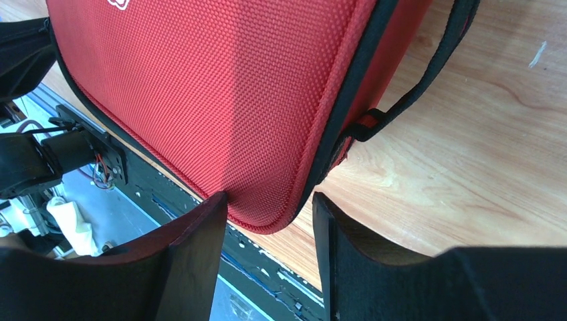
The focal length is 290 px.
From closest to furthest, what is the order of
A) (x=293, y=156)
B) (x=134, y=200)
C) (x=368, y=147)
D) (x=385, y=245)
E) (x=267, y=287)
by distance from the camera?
(x=385, y=245), (x=293, y=156), (x=368, y=147), (x=267, y=287), (x=134, y=200)

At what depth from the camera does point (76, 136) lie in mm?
465

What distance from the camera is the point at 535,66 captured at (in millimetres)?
137

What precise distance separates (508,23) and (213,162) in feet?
0.52

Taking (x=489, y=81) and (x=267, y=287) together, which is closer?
(x=489, y=81)

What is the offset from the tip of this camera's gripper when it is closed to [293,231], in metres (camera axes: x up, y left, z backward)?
(-0.054, -0.019, -0.144)

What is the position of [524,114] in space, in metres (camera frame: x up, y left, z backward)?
(0.023, -0.126, -0.147)

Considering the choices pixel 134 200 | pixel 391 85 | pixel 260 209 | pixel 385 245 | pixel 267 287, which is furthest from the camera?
pixel 134 200

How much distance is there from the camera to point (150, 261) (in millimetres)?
61

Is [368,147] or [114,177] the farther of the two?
[114,177]

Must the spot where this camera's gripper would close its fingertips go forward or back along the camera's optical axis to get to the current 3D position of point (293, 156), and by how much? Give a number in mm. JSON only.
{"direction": "back", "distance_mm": 32}

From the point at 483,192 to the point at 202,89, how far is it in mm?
172

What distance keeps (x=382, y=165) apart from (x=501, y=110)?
7.6 centimetres

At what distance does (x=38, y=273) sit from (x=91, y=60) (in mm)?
186

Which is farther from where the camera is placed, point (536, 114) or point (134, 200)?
point (134, 200)

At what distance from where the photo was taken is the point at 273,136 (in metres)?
0.12

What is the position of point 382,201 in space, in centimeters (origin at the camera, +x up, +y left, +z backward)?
(-3.3, -7.7, -21.7)

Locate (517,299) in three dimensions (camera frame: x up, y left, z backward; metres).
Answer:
(-0.015, -0.025, -0.030)

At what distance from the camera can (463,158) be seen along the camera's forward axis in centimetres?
17.2

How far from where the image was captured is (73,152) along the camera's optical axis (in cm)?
45.5

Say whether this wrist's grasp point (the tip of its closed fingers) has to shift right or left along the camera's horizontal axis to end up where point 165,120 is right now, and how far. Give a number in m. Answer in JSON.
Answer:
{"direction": "left", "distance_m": 0.057}

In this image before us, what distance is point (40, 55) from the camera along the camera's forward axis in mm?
230

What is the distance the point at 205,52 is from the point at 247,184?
62mm

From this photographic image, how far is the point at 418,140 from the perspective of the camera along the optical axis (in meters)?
0.18

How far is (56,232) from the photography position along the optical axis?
1.23 m

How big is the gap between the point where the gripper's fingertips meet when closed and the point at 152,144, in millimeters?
87

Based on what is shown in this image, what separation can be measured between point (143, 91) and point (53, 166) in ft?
1.28
